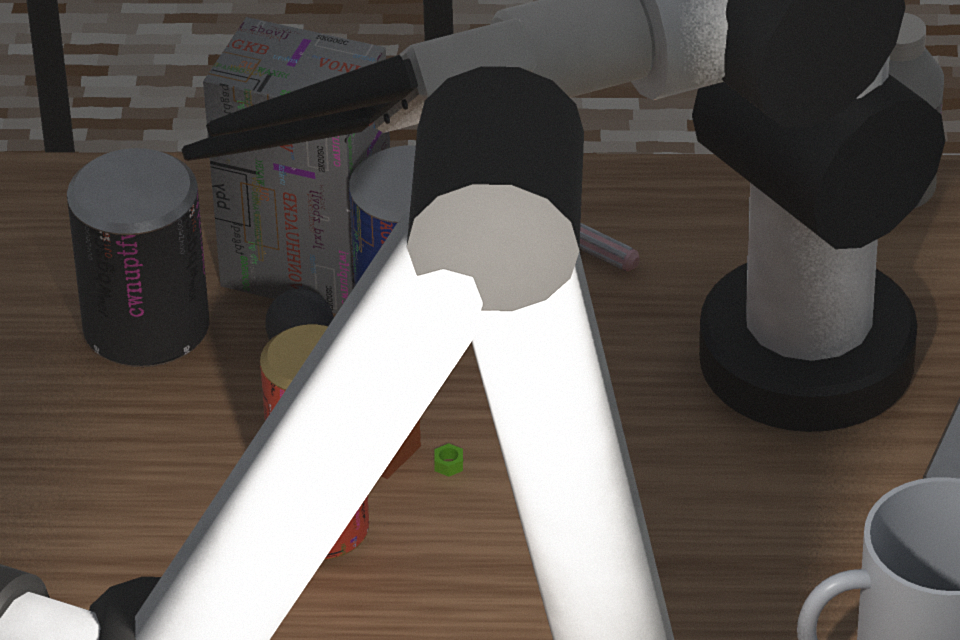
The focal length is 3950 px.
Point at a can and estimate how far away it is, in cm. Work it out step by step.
Position in the image: (139, 257)
Edges: (128, 149), (148, 366)
Size in the image = sqrt((148 - 128)**2 + (366 - 149)**2) = 218 px
Physical size ~ 12.6 cm
Distance from the camera = focal length * physical size / size in the image = 3950 * 12.6 / 218 = 228.3 cm
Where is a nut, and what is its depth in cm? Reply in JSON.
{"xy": [448, 454], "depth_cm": 222.0}
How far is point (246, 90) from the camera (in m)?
2.222
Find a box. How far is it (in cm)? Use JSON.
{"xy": [286, 186], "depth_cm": 226.0}
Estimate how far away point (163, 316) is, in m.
2.256
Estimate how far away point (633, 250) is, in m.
2.331
